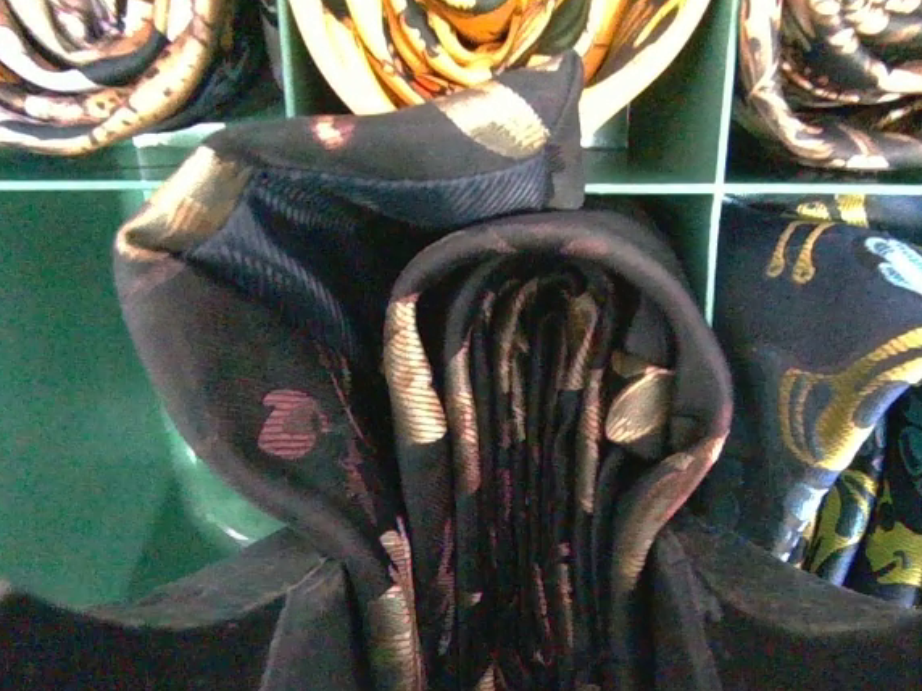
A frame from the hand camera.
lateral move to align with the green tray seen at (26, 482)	4 inches to the left.
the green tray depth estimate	6 inches.
